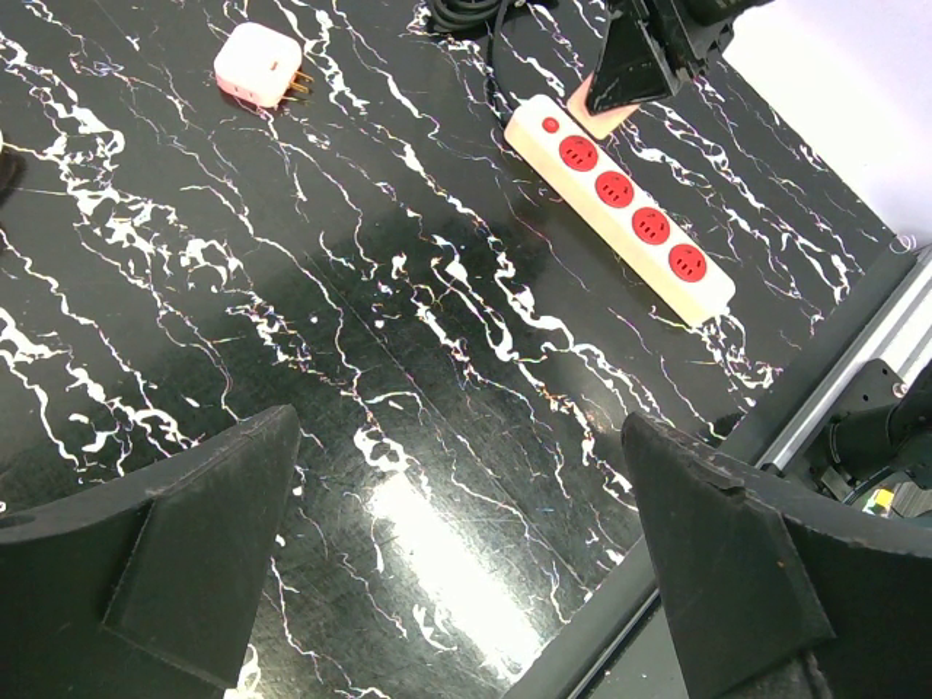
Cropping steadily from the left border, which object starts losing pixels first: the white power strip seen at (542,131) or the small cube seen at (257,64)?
the small cube
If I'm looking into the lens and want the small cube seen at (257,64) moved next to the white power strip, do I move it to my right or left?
left
